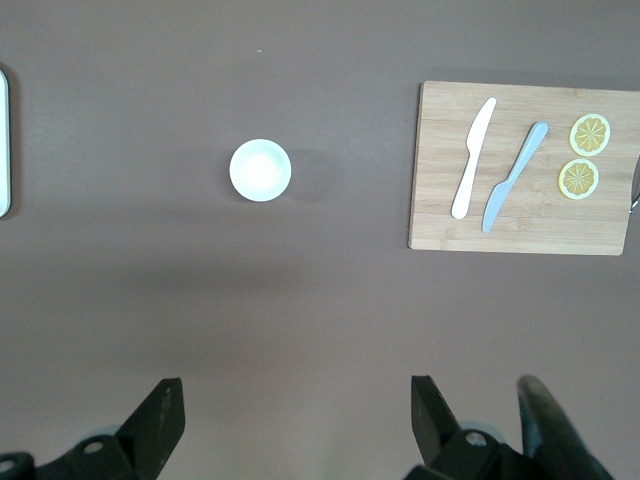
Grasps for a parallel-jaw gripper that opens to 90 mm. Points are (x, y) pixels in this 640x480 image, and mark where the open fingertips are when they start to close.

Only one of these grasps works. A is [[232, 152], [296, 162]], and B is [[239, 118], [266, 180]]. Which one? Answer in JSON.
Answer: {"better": "A", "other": "slips"}

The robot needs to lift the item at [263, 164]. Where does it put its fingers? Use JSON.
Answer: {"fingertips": [[262, 137], [264, 203]]}

